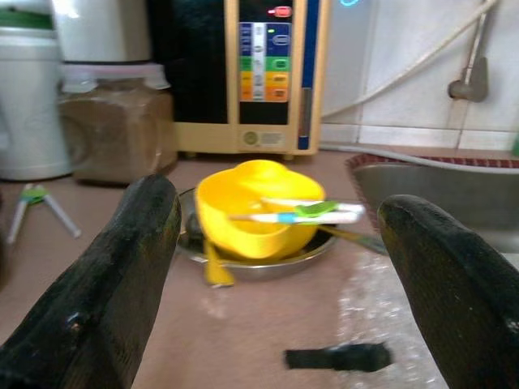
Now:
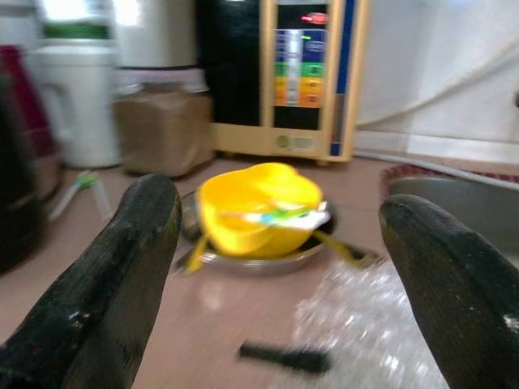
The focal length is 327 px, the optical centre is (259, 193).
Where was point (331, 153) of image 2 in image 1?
[299, 147]
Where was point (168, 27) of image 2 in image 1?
[121, 16]
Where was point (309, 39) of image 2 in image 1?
[273, 32]
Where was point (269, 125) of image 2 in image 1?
[236, 121]
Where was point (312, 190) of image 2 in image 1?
[311, 185]
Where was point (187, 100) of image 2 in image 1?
[149, 97]
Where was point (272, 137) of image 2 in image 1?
[239, 134]
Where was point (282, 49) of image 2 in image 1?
[247, 43]
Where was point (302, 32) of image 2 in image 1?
[265, 25]
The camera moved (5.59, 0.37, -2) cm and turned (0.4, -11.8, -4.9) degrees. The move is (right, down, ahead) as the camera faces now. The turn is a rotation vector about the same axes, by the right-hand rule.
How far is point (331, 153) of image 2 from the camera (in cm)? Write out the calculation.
In image 1: (299, 147)
Lens distortion: small
Corrected for the turn = (299, 147) rotated by (-0.4, 11.8, 4.9) degrees = (374, 154)
Parallax in x = 374 − 331 = 43 px
Pixels from centre = 374 − 259 = 115 px
Depth = (focal length × move right − pixels from centre × move ahead) / parallax = (327 × 5.59 − 115 × (-2)) / 43 = (1827.93 − (-230)) / 43 = 2057.93 / 43 = 47.9 cm
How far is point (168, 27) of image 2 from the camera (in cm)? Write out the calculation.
In image 1: (121, 16)
Lens distortion: small
Corrected for the turn = (121, 16) rotated by (-0.4, 11.8, 4.9) degrees = (209, 21)
Parallax in x = 209 − 168 = 41 px
Pixels from centre = 209 − 259 = -50 px
Depth = (focal length × move right − pixels from centre × move ahead) / parallax = (327 × 5.59 − (-50) × (-2)) / 41 = (1827.93 − 100) / 41 = 1727.93 / 41 = 42.1 cm
